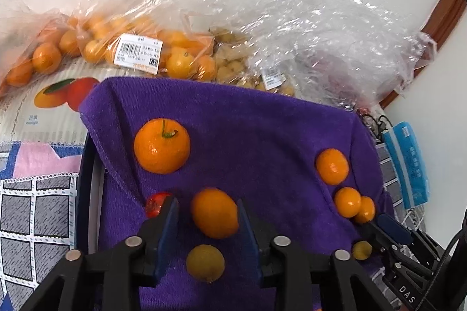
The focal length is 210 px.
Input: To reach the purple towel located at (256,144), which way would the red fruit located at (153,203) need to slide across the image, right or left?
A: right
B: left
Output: A
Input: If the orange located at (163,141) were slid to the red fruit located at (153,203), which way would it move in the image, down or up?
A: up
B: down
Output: B
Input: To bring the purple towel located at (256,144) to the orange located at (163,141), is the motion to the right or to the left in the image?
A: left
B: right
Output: A
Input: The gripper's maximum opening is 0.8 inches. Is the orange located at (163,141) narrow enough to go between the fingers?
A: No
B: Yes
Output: A
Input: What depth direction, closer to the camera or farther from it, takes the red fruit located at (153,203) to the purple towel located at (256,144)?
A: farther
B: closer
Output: A
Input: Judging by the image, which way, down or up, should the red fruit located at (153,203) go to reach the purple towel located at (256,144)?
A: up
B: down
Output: A
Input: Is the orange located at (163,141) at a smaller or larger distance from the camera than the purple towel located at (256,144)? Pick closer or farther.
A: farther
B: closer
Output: B
